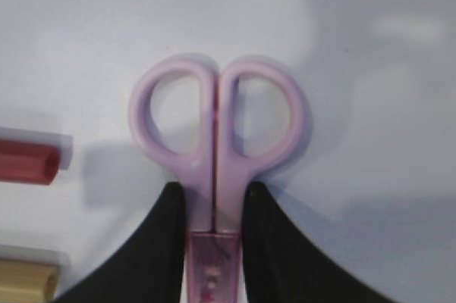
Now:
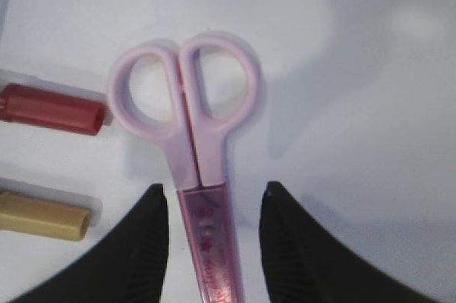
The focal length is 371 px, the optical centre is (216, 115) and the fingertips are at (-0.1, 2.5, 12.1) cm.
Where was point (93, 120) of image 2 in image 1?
[43, 168]
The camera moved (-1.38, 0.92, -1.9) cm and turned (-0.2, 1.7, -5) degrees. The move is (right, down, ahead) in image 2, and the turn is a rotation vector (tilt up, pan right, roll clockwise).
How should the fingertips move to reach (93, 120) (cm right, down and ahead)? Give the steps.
Same point in image 1: (43, 168)
Lens distortion: small
Without the rotation = (43, 168) rotated by (0.2, -1.7, 5) degrees = (26, 151)
Shift in x = 26 - 93 = -67 px
Pixels from centre = 26 - 216 = -190 px
Depth = (focal length × move right - pixels from centre × move ahead) / shift = (371 × (-1.38) - (-190) × (-1.9)) / (-67) = (-511.98 - 361) / (-67) = -872.98 / (-67) = 13.0 cm
Right of the camera = (x - centre x) × depth / focal length = (93 - 216) × 13.0 / 371 = -4.3 cm
Down from the camera = (y - centre y) × depth / focal length = (120 - 115) × 13.0 / 371 = 0.2 cm
From the fingertips = (right, down, depth) - fingertips = (-4.3, 0.2, 13.0) - (-0.1, 2.5, 12.1) = (-4.2, -2.3, 0.9) cm
Between the fingers? no
